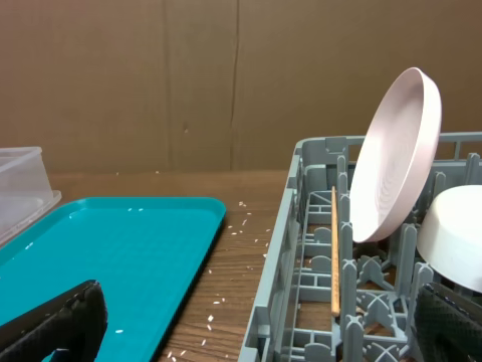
the teal tray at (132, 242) sideways correction: 18.0 centimeters left.
forward reach from the gripper tips to the teal tray: 30.3 centimeters.
